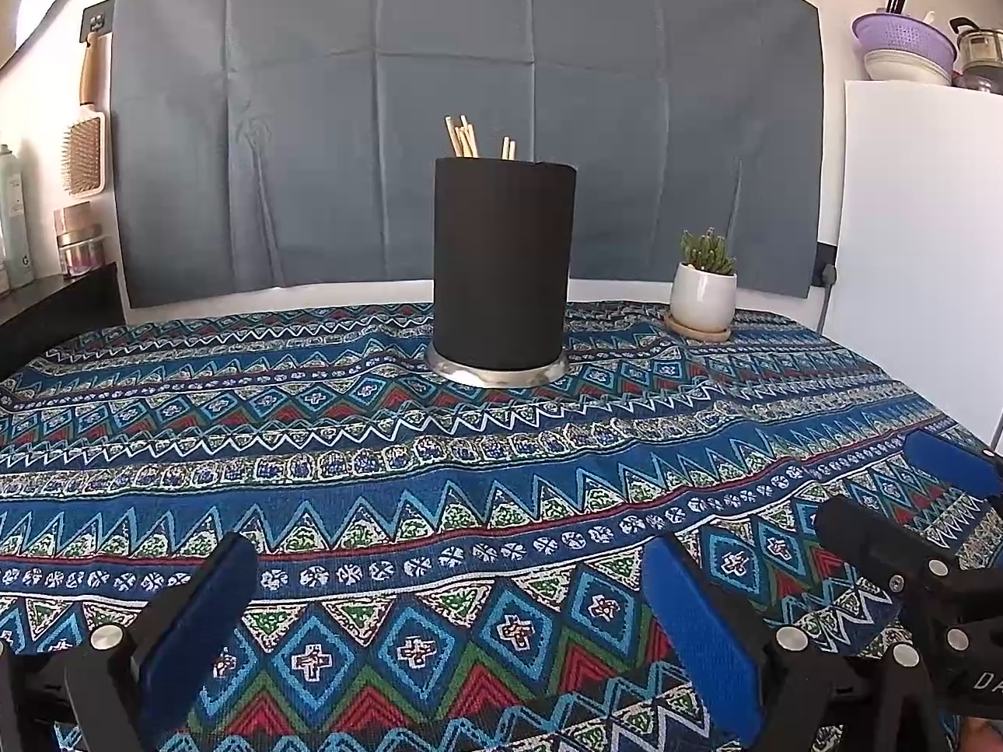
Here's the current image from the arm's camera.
### Give your best guess for how wide the dark cup is. Round it. Spell it out.
Ten centimetres.

### Which lies at a shorter distance from the camera: the dark cup or the small potted plant?
The dark cup.

### How much is the distance from the dark cup @ column 502, row 217 to the small potted plant @ column 705, row 283? Round it. Spell it out.
Twenty-eight centimetres.

